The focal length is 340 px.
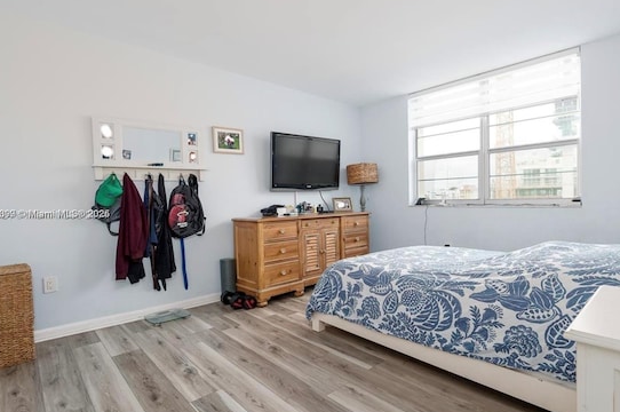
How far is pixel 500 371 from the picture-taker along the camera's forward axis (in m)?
1.58

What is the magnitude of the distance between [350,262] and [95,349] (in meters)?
1.91

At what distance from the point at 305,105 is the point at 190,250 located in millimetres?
2249

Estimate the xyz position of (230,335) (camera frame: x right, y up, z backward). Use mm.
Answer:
(-602, -998, -2603)

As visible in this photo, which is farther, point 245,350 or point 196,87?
point 196,87

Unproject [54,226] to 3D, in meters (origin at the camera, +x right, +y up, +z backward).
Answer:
(-1.97, -0.16, -2.73)

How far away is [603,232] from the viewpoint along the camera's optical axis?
2837mm

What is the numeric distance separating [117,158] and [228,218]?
1.15 metres

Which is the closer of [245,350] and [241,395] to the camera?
[241,395]

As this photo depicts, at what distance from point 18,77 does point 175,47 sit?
115 cm

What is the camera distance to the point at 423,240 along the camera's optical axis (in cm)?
416

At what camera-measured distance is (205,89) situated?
3493mm

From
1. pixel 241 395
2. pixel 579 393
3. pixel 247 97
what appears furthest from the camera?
pixel 247 97

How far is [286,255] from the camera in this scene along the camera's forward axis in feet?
11.4

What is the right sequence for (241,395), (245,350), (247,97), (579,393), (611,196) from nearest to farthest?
(579,393)
(241,395)
(245,350)
(611,196)
(247,97)

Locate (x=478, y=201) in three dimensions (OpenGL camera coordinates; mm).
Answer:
(1948, 44, -3777)

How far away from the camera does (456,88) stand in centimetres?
391

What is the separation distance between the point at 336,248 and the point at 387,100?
85.9 inches

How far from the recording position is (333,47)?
10.0ft

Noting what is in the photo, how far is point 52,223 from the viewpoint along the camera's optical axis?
2725mm

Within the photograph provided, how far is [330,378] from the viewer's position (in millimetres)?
1924

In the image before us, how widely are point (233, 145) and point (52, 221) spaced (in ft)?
5.57

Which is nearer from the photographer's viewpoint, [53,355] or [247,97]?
[53,355]
